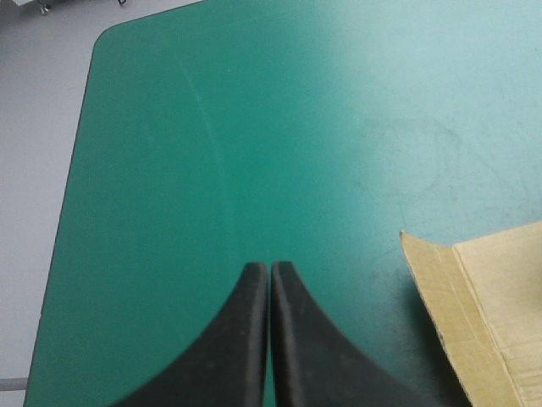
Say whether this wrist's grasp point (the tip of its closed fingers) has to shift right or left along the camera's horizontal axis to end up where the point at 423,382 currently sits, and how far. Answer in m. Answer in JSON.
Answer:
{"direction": "right", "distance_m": 0.108}

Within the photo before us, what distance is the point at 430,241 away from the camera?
0.333 m

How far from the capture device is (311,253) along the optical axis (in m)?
0.358

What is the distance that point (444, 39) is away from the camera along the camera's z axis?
40.8 cm

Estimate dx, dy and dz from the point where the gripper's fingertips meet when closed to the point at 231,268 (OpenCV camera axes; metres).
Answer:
(-0.034, 0.045, 0.255)

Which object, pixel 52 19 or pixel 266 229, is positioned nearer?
pixel 266 229

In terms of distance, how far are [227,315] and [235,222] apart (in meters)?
0.307

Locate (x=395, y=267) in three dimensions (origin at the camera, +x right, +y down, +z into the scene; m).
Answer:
(0.102, 0.067, 0.333)

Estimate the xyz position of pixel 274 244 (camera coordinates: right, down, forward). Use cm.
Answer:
(0.6, 5.5, 37.2)

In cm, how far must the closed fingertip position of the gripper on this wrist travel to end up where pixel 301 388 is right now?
5.8

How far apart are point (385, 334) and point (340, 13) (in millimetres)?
333

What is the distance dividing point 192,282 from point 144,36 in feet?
1.109

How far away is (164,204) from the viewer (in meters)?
0.426

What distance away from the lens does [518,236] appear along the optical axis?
31.6 centimetres

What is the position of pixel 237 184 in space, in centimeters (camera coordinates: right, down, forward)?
(-2.9, 0.2, 41.0)

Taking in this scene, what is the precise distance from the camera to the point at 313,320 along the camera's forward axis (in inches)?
3.36

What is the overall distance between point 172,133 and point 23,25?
233.0 cm

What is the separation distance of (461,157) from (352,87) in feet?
0.406

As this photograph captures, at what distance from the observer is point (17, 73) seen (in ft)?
6.953

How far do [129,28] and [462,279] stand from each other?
495 millimetres

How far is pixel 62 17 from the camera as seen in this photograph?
219.6 cm

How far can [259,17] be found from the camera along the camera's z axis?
49.6 cm

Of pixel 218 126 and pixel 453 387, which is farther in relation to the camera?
pixel 218 126

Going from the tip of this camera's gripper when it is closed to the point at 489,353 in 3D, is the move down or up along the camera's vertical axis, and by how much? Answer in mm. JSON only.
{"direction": "down", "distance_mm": 84}

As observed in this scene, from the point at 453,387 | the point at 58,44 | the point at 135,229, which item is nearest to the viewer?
the point at 453,387

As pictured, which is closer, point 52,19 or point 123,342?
point 123,342

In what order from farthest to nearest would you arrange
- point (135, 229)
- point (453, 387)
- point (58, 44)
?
point (58, 44), point (135, 229), point (453, 387)
